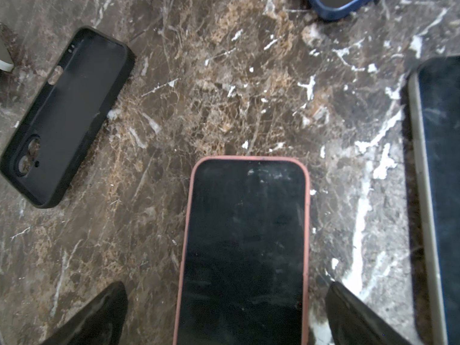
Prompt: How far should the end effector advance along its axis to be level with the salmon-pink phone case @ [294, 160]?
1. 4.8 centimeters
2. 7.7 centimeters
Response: 1. 4.8 centimeters

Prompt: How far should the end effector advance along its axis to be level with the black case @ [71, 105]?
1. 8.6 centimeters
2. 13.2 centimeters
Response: 2. 13.2 centimeters

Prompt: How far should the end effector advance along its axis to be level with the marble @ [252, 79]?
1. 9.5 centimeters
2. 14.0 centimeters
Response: 1. 9.5 centimeters

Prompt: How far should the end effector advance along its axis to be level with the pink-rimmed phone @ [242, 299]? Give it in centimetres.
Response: 1.3 centimeters

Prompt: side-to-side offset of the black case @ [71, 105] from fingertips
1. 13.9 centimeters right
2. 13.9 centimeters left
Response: 2. 13.9 centimeters left

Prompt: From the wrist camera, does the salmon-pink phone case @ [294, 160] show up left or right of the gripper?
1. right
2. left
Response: 1. right

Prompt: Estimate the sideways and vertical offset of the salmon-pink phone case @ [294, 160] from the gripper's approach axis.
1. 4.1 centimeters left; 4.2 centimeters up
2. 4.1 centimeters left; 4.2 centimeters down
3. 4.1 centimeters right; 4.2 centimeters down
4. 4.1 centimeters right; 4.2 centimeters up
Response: 4. 4.1 centimeters right; 4.2 centimeters up

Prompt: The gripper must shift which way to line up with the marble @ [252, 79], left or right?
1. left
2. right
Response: 2. right

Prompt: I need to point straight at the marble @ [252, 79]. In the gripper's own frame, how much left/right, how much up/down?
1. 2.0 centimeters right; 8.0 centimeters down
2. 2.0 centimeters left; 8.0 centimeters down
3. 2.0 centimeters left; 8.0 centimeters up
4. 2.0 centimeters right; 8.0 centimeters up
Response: 4. 2.0 centimeters right; 8.0 centimeters up

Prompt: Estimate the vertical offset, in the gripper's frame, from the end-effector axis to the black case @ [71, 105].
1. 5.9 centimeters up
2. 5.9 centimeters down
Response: 1. 5.9 centimeters up

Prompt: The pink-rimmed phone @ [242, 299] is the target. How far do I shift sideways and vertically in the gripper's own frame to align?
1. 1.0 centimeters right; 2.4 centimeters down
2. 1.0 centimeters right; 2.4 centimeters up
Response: 1. 1.0 centimeters right; 2.4 centimeters down

